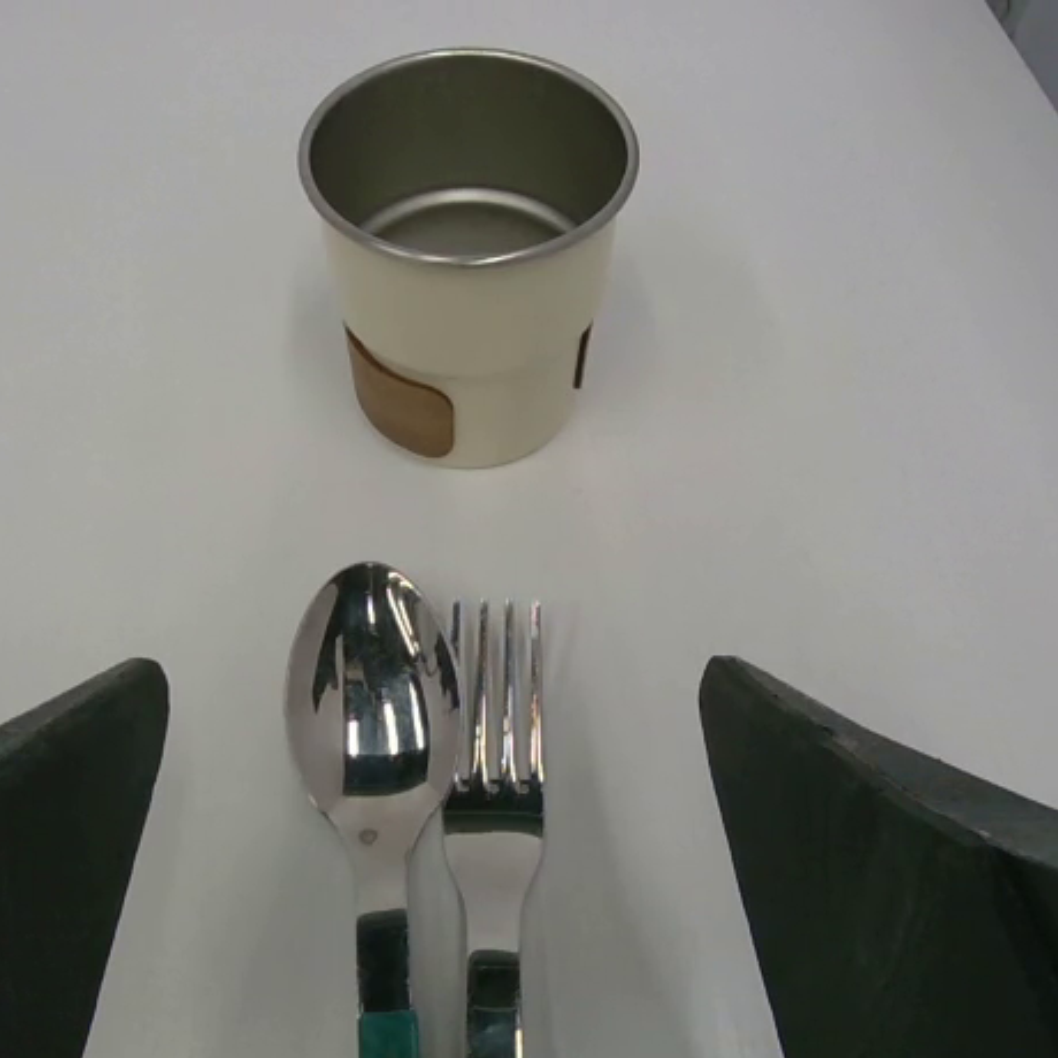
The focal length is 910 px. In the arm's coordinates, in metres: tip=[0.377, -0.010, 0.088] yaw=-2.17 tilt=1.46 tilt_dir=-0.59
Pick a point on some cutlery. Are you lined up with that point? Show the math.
Cutlery: pixel (493, 803)
Going straight down, the gripper lands at: (443, 820)
Offset right in the picture ≈ 0.012 m
Offset up in the picture ≈ 0.004 m
Picture right, in the arm's axes = (cos(yaw), sin(yaw)) = (cos(-2.17), sin(-2.17)) = (-0.564, -0.826)
Picture up, in the arm's axes = (-sin(yaw), cos(yaw)) = (0.826, -0.564)
Move = offset right · picture right + offset up · picture up = 0.012 · (-0.564, -0.826) + 0.004 · (0.826, -0.564) = (-0.003, -0.012) m
New position = tip + move = (0.377, -0.010) + (-0.003, -0.012) = (0.374, -0.022) m
Distance to move = √((-0.003)² + (-0.012)²) = 0.012 m
Lined up (within 0.02 m)? 0.012 < 0.02, so yes
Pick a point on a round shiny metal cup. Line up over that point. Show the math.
Round shiny metal cup: pixel (468, 173)
Going straight down, the gripper lands at: (443, 820)
Offset right in the picture ≈ 0.008 m
Offset up in the picture ≈ 0.163 m
Picture right, in the arm's axes = (cos(yaw), sin(yaw)) = (cos(-2.17), sin(-2.17)) = (-0.564, -0.826)
Picture up, in the arm's axes = (-sin(yaw), cos(yaw)) = (0.826, -0.564)
Move = offset right · picture right + offset up · picture up = 0.008 · (-0.564, -0.826) + 0.163 · (0.826, -0.564) = (0.130, -0.099) m
New position = tip + move = (0.377, -0.010) + (0.130, -0.099) = (0.507, -0.109) m
Distance to move = √(0.130² + (-0.099)²) = 0.163 m
Lined up before moving (within 0.02 m)? 0.163 ≥ 0.02, so no
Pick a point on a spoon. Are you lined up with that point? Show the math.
Spoon: pixel (371, 668)
Going straight down, the gripper lands at: (443, 820)
Offset right in the picture ≈ -0.016 m
Offset up in the picture ≈ 0.031 m
Picture right, in the arm's axes = (cos(yaw), sin(yaw)) = (cos(-2.17), sin(-2.17)) = (-0.564, -0.826)
Picture up, in the arm's axes = (-sin(yaw), cos(yaw)) = (0.826, -0.564)
Move = offset right · picture right + offset up · picture up = -0.016 · (-0.564, -0.826) + 0.031 · (0.826, -0.564) = (0.035, -0.004) m
New position = tip + move = (0.377, -0.010) + (0.035, -0.004) = (0.412, -0.014) m
Distance to move = √(0.035² + (-0.004)²) = 0.035 m
Lined up (within 0.02 m)? 0.035 ≥ 0.02, so no
